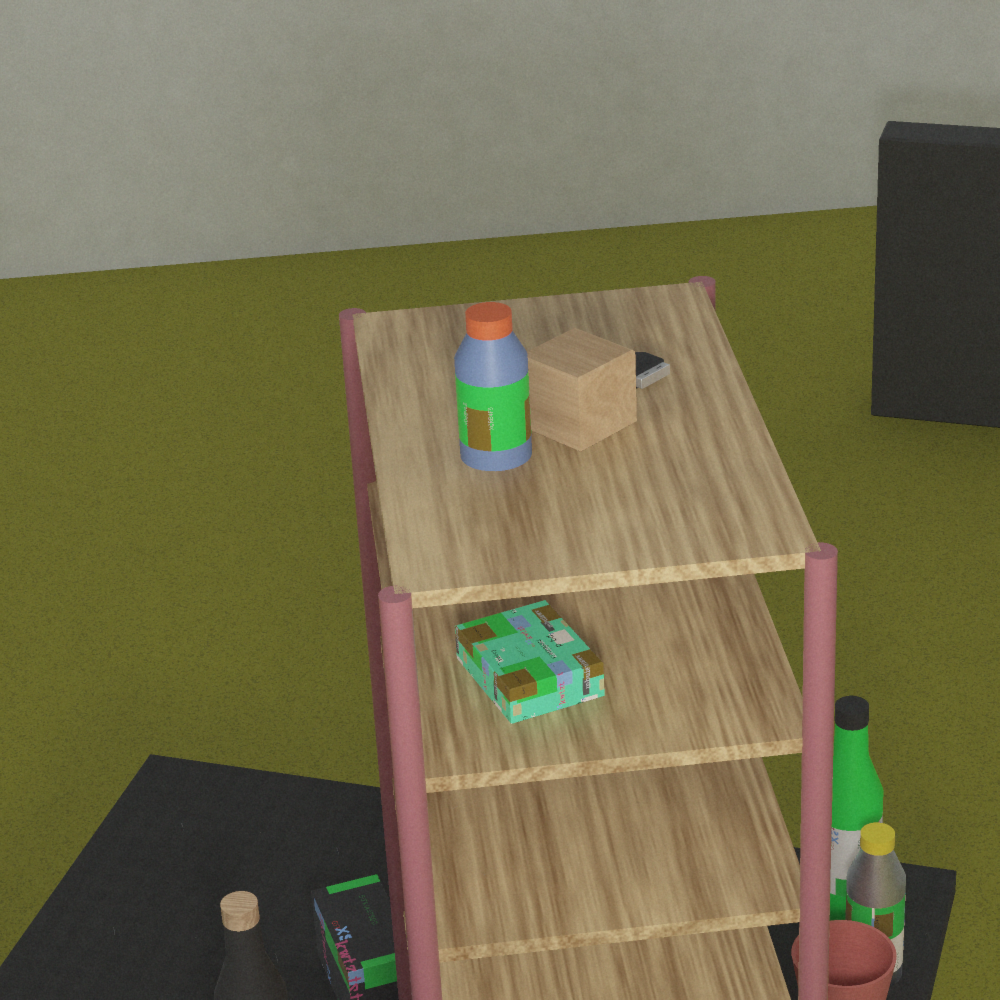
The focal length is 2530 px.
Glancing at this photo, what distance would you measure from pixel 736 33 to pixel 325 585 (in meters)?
1.66

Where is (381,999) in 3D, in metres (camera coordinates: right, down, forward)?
(-0.104, 0.439, 2.227)

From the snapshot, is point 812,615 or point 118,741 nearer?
point 812,615

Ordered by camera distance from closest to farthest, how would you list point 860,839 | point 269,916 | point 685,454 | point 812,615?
1. point 812,615
2. point 685,454
3. point 860,839
4. point 269,916

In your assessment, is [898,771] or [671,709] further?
[898,771]

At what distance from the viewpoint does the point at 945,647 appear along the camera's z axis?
12.716 ft

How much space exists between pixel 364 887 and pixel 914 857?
1.33m

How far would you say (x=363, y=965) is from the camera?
2206mm

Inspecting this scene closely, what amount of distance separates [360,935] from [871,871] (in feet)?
1.48

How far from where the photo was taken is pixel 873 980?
87.47 inches

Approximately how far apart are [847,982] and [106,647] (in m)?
1.99

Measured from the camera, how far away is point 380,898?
89.98 inches

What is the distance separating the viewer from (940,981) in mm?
3216

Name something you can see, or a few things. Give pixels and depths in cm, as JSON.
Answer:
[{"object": "bottle", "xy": [492, 391], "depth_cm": 163.5}]

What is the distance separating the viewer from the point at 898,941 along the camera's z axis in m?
2.24

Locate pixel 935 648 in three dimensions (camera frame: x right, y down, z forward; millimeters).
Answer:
(666, 227, 3875)

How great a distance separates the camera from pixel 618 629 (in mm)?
1748

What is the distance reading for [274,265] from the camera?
5.22m
